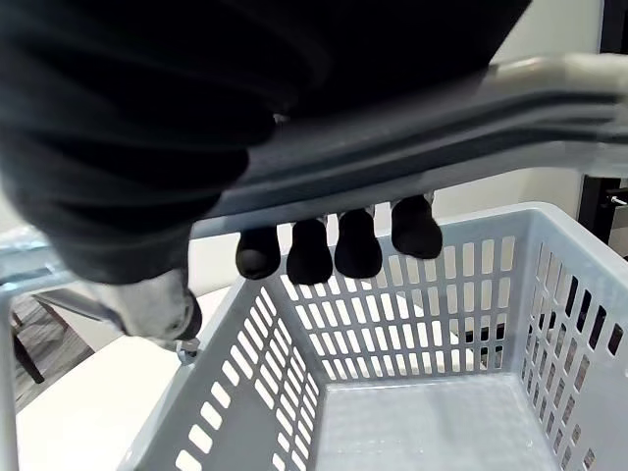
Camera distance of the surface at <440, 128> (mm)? about 69 millimeters
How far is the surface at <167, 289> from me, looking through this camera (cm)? about 8.4 centimeters
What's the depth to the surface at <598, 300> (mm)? about 172 millimeters
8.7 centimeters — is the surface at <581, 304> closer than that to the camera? no
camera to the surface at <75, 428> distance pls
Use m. about 0.471 meters
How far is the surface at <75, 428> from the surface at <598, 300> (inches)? about 26.5 inches
